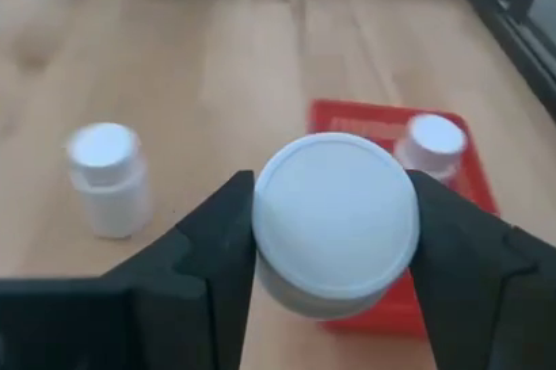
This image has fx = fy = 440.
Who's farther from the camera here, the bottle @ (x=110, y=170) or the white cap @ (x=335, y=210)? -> The bottle is more distant.
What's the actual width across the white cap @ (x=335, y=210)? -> roughly 3.5 cm
